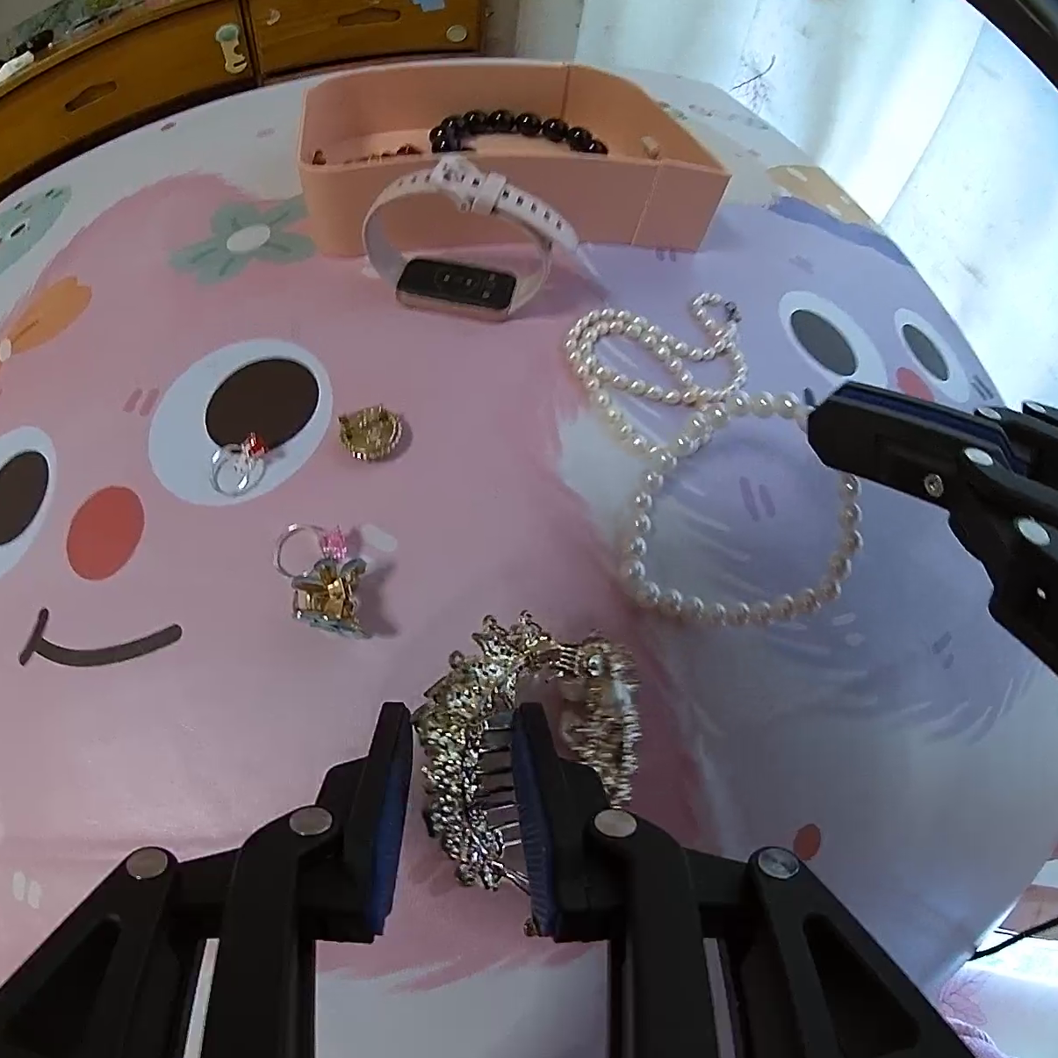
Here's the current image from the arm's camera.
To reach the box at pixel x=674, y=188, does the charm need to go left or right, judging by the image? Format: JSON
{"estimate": "right"}
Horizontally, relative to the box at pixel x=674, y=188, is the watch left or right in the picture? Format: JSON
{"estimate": "left"}
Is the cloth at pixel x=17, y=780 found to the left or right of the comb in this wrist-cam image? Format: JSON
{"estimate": "left"}
